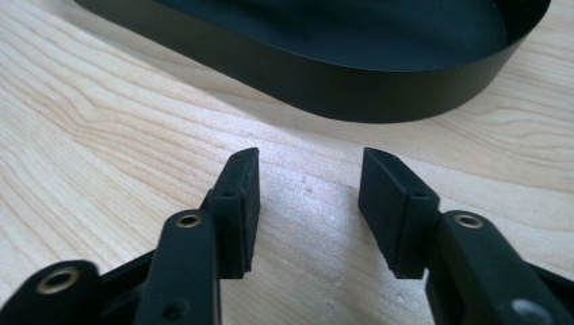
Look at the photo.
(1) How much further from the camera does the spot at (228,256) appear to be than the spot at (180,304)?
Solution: 1.0 inches
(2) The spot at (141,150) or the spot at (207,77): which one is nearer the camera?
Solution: The spot at (141,150)
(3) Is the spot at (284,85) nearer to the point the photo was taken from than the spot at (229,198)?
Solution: No
